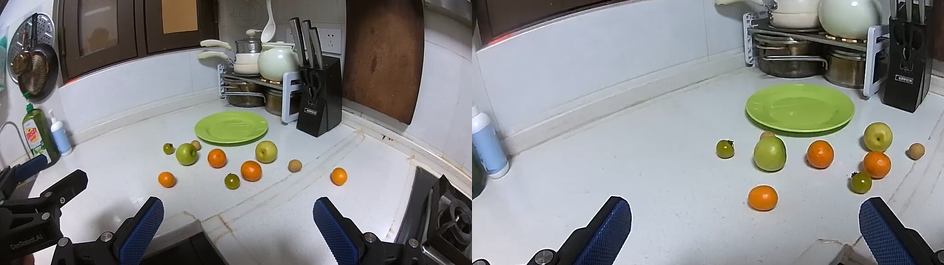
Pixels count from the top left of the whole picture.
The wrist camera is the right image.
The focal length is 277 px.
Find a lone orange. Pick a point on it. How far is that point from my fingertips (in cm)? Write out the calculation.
Where the fingertips would meet: pixel (745, 191), depth: about 13.1 cm
Lone orange: pixel (763, 197), depth: about 32.4 cm
Forward = object depth - fingertip depth = 32.4 - 13.1 = 19.3 cm
Right of the fingertips: about 2.2 cm
Down from the fingertips: about 5.9 cm
Total distance = sqrt(forward^2 + right^2 + down^2) = sqrt(19.3^2 + 2.2^2 + 5.9^2) = 20.3 cm
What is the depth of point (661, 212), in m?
0.334
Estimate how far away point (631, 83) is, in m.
0.640
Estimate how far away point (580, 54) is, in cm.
52.9
